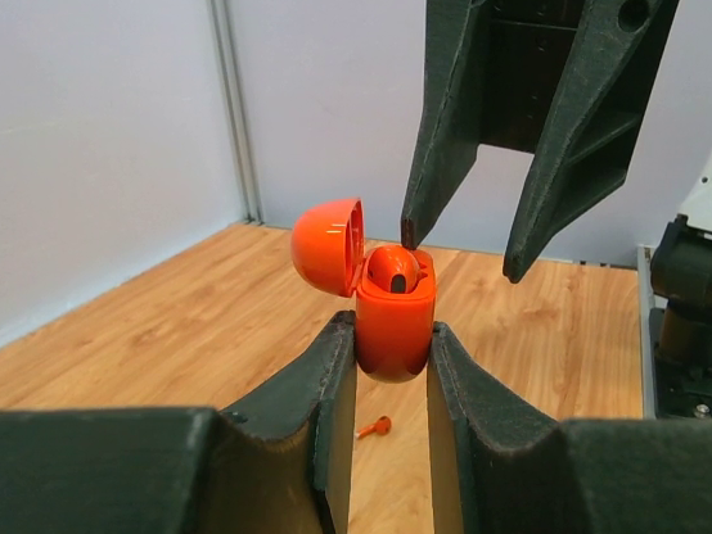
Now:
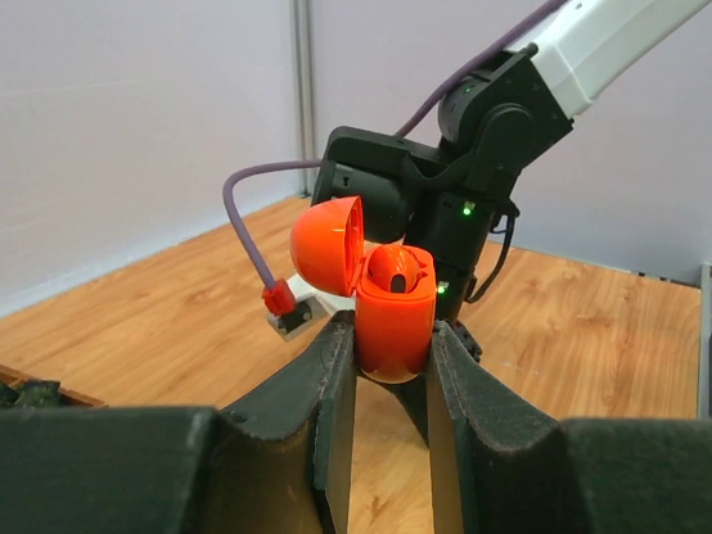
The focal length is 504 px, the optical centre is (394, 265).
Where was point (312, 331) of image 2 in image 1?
[265, 358]
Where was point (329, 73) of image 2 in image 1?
[259, 97]
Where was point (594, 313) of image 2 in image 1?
[540, 306]
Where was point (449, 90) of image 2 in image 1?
moved
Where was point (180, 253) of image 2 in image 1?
[123, 294]
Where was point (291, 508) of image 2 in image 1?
on the gripper
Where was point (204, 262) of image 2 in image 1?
[149, 300]
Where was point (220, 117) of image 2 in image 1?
[151, 151]
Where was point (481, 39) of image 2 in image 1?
[404, 51]
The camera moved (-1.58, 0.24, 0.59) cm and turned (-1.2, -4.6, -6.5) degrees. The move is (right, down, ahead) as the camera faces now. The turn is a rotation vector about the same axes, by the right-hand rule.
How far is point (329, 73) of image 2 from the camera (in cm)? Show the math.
Match in image 1: (259, 97)
Lens distortion: small
Corrected for the turn = (259, 97) rotated by (1.2, 4.6, 6.5) degrees = (321, 76)
Disparity in x = 321 - 329 = -8 px, too small to triangulate
Estimated depth ≈ 94.2 cm
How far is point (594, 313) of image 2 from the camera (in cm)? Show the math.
Match in image 1: (540, 306)
Lens distortion: small
Corrected for the turn = (540, 306) rotated by (1.2, 4.6, 6.5) degrees = (579, 315)
Disparity in x = 579 - 594 = -15 px
Pixels from centre = 579 - 394 = 185 px
Depth = (focal length × move right - pixels from centre × move ahead) / disparity = (504 × (-1.58) - 185 × 0.59) / (-15) = (-796.32 - 109.15) / (-15) = -905.47 / (-15) = 60.4 cm
